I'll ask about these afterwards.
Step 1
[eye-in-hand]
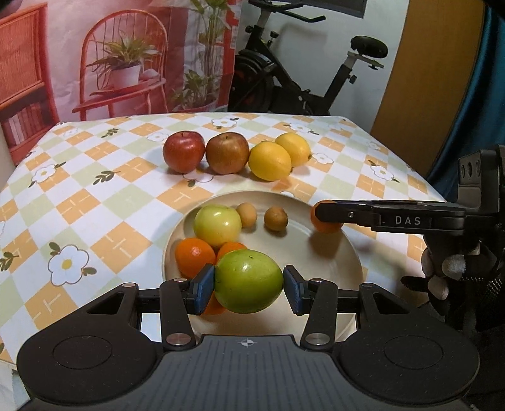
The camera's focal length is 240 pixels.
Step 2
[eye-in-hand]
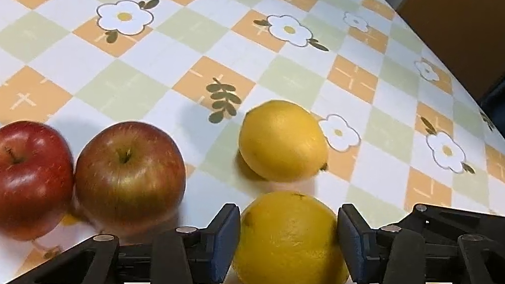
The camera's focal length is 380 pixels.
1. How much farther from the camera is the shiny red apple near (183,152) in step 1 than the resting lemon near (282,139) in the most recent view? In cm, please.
6.2
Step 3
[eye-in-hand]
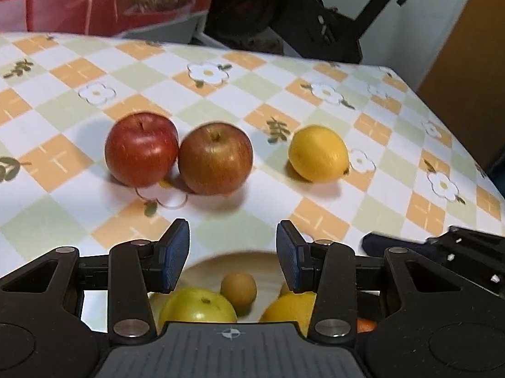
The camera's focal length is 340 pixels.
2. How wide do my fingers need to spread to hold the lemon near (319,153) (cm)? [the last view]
6.1
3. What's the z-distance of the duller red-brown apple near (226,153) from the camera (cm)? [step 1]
31.9
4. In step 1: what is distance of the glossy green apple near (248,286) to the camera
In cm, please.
13.1
